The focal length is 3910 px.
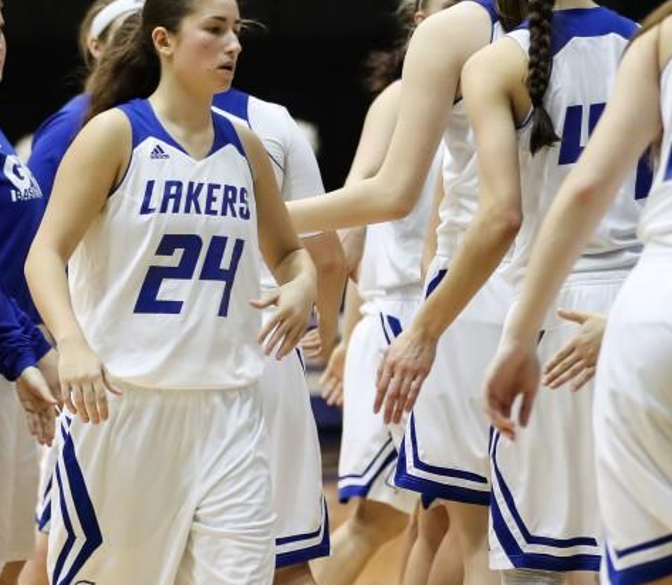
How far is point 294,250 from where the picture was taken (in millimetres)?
7644

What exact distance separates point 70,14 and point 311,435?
17.1 m

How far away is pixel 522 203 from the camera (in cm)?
677

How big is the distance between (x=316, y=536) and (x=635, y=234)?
4.00ft

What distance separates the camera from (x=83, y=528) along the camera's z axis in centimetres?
726

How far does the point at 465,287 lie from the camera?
6373 mm

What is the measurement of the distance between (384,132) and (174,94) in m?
1.01

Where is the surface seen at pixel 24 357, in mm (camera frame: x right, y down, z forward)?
(-660, 137, 8295)

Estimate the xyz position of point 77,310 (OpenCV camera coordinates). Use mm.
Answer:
(-494, 34, 7465)

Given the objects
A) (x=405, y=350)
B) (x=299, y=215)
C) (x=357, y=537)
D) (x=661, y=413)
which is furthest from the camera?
(x=357, y=537)

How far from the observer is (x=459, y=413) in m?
7.79

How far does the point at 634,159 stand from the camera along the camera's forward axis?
5.42m

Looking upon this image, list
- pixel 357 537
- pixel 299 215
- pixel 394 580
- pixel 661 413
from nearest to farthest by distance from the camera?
pixel 661 413 → pixel 299 215 → pixel 357 537 → pixel 394 580

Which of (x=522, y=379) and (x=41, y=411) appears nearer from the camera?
(x=522, y=379)

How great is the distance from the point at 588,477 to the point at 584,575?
1.56 feet

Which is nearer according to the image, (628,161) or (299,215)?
(628,161)

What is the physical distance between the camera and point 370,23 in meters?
24.9

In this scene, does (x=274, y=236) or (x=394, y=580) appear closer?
(x=274, y=236)

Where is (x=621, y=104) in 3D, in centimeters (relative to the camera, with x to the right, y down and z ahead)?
(39, -26, 541)

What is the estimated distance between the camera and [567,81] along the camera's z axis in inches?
270

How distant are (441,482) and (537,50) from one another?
1.45 meters

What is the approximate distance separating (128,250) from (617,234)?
3.02 feet

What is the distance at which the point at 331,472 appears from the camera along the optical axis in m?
21.6
